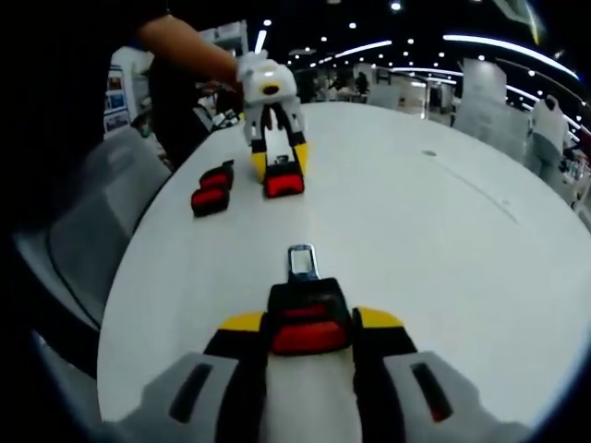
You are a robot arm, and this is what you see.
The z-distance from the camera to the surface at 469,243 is 15.8 centimeters.
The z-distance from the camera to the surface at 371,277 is 15.0 centimeters.
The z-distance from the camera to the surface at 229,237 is 20.5 centimeters.
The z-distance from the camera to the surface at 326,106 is 111.6 centimeters.
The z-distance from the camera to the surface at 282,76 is 20.1 centimeters.
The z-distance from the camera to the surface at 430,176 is 27.9 centimeters.
